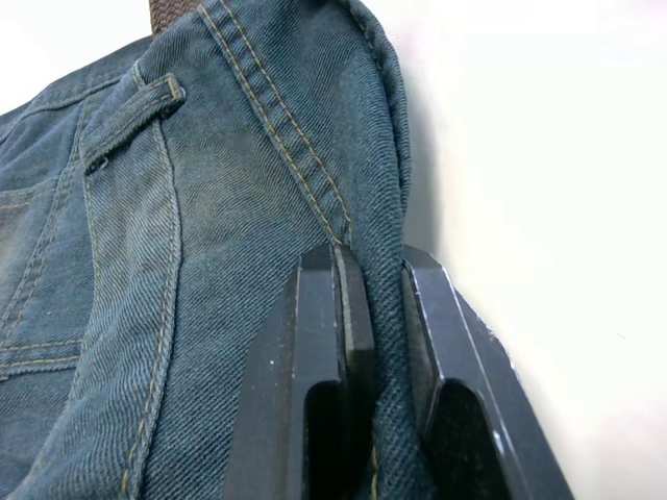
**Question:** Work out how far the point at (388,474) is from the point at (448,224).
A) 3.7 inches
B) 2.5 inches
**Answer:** B)

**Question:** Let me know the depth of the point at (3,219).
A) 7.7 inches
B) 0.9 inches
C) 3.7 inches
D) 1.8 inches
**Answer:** A)

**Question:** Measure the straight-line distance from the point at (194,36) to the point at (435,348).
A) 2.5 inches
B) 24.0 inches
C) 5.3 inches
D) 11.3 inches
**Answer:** C)

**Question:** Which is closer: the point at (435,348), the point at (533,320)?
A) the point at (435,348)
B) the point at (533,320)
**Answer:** A)

